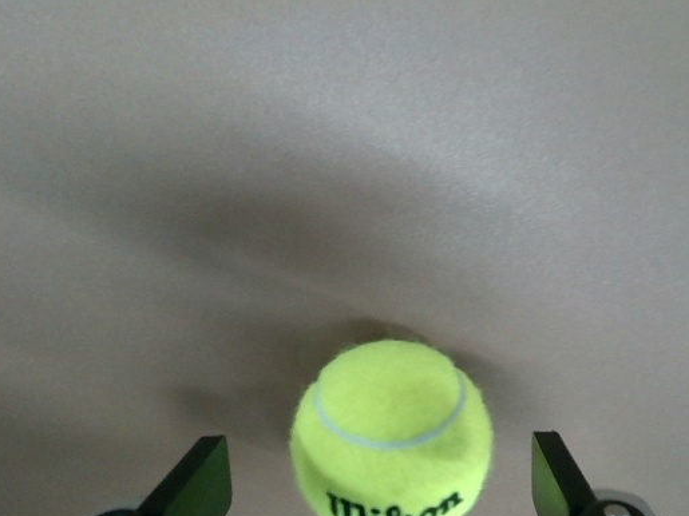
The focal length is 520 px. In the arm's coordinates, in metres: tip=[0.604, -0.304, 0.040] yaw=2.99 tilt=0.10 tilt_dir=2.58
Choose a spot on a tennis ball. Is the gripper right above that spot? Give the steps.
Tennis ball: pixel (391, 444)
Where the gripper would land: (382, 467)
Error right in the image ≈ 0.002 m
Error up in the image ≈ 0.011 m
Image right, in the arm's axes = (cos(yaw), sin(yaw)) = (cos(2.99), sin(2.99)) = (-0.989, 0.151)
Image up, in the arm's axes = (-sin(yaw), cos(yaw)) = (-0.151, -0.989)
Move = error right * image right + error up * image up = 0.002 * (-0.989, 0.151) + 0.011 * (-0.151, -0.989) = (-0.004, -0.011) m
New position = tip + move = (0.604, -0.304) + (-0.004, -0.011) = (0.600, -0.315) m
Distance to move = sqrt((-0.004)^2 + (-0.011)^2) = 0.012 m
Lined up (within 0.02 m)? 0.012 < 0.02, so yes
